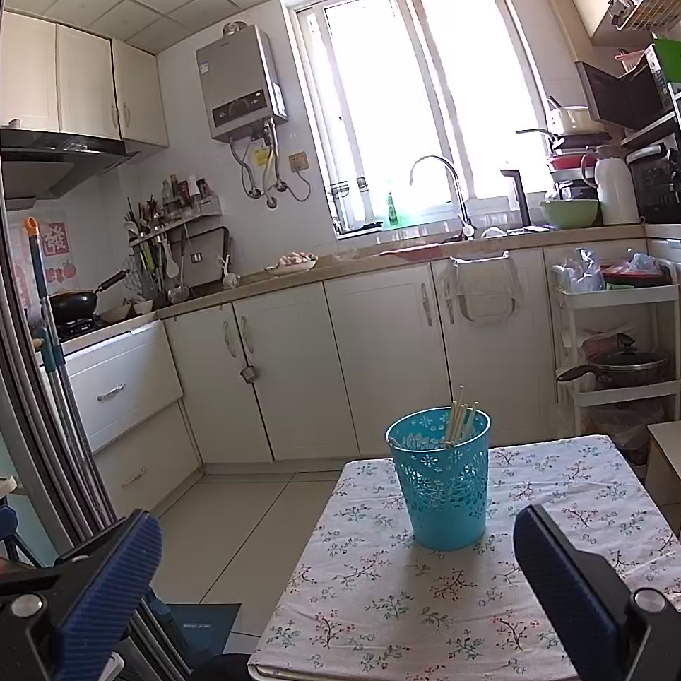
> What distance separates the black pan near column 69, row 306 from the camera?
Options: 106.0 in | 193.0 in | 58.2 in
58.2 in
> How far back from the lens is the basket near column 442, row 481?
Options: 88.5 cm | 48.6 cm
48.6 cm
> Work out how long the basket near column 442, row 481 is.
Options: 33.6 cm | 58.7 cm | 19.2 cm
19.2 cm
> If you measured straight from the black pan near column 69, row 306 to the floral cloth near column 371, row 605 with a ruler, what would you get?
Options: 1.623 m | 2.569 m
1.623 m
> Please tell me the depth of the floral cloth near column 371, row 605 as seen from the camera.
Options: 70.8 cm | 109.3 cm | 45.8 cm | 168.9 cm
45.8 cm
